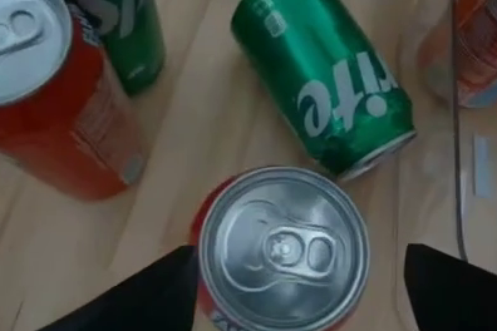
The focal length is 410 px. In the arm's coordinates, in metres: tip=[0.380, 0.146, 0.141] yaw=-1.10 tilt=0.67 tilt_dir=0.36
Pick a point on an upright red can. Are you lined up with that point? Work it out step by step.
Upright red can: pixel (280, 260)
Spot straight below the gripper: (289, 272)
Offset right in the image: about -0.004 m
Offset up in the image: about 0.004 m
Image right, in the arm's axes = (cos(yaw), sin(yaw)) = (cos(-1.10), sin(-1.10)) = (0.454, -0.891)
Image up, in the arm's axes = (-sin(yaw), cos(yaw)) = (0.891, 0.454)
Move = offset right * image right + offset up * image up = -0.004 * (0.454, -0.891) + 0.004 * (0.891, 0.454) = (0.002, 0.005) m
Target = tip + move = (0.380, 0.146) + (0.002, 0.005) = (0.382, 0.151) m
Distance to move = sqrt(0.002^2 + 0.005^2) = 0.005 m
Lined up (within 0.02 m)? 0.005 < 0.02, so yes
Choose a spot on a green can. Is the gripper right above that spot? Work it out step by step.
Green can: pixel (326, 72)
Spot straight below the gripper: (289, 272)
Offset right in the image: about 0.030 m
Offset up in the image: about 0.110 m
Image right, in the arm's axes = (cos(yaw), sin(yaw)) = (cos(-1.10), sin(-1.10)) = (0.454, -0.891)
Image up, in the arm's axes = (-sin(yaw), cos(yaw)) = (0.891, 0.454)
Move = offset right * image right + offset up * image up = 0.030 * (0.454, -0.891) + 0.110 * (0.891, 0.454) = (0.112, 0.023) m
Target = tip + move = (0.380, 0.146) + (0.112, 0.023) = (0.492, 0.169) m
Distance to move = sqrt(0.112^2 + 0.023^2) = 0.114 m
Lined up (within 0.02 m)? 0.114 >= 0.02, so no
